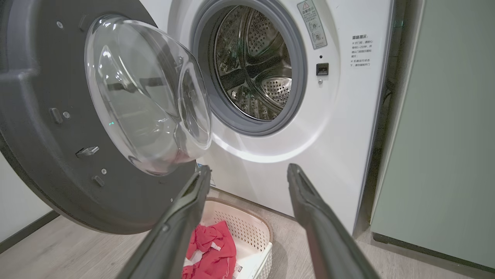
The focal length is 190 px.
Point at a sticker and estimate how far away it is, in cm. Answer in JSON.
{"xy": [361, 50], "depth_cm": 29.4}
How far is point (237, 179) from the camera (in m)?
0.692
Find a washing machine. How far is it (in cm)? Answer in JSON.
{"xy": [112, 89], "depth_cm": 23.5}
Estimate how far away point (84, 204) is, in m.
0.196
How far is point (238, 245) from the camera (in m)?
0.578
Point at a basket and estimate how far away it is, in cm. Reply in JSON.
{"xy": [251, 231], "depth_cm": 54.1}
